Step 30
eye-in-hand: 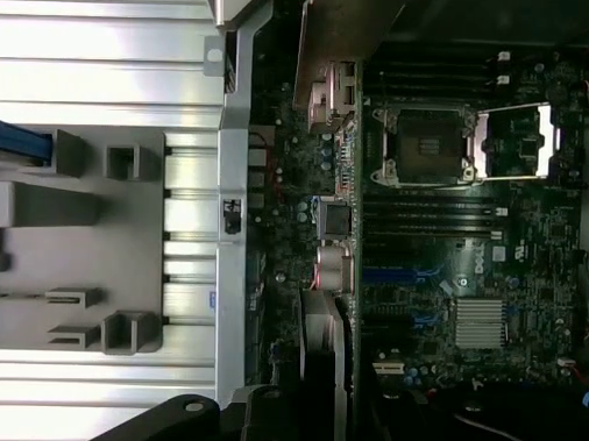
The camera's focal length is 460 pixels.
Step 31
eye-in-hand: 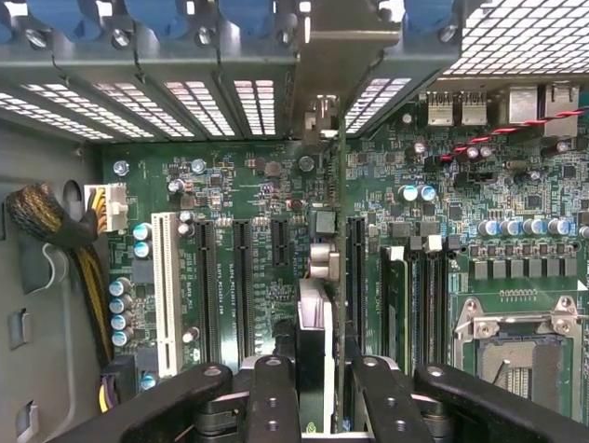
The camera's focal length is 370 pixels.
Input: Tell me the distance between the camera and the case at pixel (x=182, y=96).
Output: Somewhere near 0.118 m.
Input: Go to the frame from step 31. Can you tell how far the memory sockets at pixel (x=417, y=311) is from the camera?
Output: Estimated at 0.205 m.
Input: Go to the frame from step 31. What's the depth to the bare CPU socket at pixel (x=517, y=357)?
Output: 0.208 m.
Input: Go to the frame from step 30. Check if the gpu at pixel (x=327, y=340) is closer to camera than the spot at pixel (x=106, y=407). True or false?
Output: true
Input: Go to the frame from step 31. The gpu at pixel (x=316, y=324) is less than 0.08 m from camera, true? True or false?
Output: false
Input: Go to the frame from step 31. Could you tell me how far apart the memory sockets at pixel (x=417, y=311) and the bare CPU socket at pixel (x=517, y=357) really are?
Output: 0.065 m
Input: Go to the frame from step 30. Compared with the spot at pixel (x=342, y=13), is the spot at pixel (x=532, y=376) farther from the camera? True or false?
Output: true
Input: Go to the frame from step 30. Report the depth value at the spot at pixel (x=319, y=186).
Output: Its depth is about 0.409 m.
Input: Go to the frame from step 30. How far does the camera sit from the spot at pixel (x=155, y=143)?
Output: 0.423 m.
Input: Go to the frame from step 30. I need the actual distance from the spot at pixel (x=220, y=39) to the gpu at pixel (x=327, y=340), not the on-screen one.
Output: Approximately 0.210 m.
